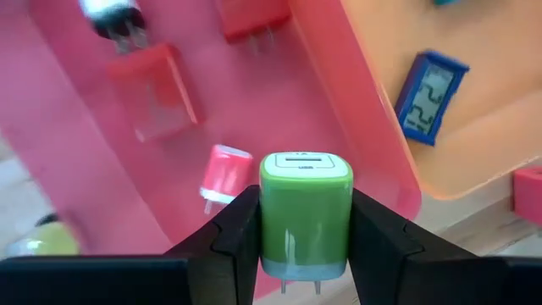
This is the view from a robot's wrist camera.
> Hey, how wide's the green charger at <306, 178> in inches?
1.0 inches.
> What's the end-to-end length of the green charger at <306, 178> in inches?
1.7 inches.
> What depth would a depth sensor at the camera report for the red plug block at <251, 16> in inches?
6.8 inches.
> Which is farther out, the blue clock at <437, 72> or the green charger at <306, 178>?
The blue clock.
